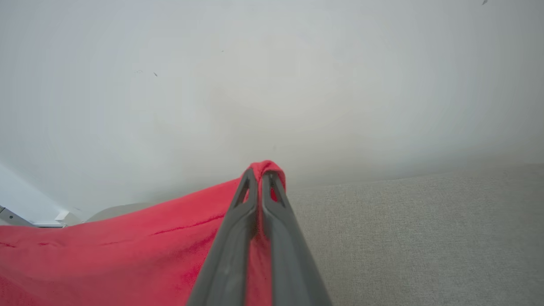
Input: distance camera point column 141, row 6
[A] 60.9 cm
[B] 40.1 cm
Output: B
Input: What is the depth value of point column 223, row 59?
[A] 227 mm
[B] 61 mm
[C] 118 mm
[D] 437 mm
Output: D
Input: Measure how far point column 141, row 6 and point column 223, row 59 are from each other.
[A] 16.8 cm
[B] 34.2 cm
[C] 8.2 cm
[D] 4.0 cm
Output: A
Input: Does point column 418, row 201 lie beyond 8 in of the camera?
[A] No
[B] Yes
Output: B
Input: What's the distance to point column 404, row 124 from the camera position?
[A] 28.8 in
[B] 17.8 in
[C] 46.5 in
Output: B
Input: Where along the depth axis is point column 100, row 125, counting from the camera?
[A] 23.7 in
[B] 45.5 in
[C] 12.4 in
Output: A
